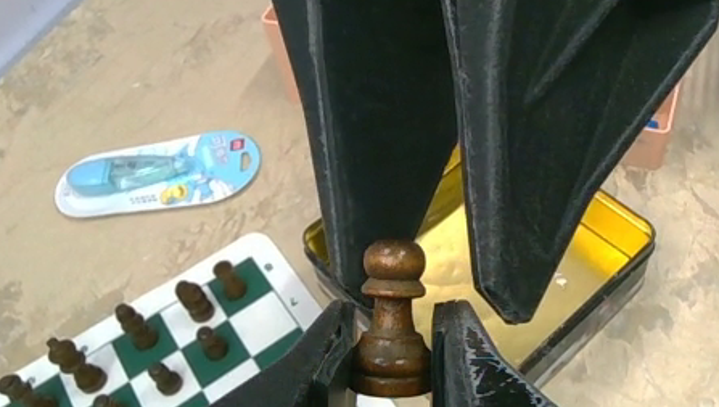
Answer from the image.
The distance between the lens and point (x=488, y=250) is 112 mm.
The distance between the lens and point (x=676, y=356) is 422 mm.
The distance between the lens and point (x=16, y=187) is 616 mm.
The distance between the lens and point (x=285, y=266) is 517 mm.
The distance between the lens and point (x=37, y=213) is 594 mm.
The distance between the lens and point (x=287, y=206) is 553 mm.
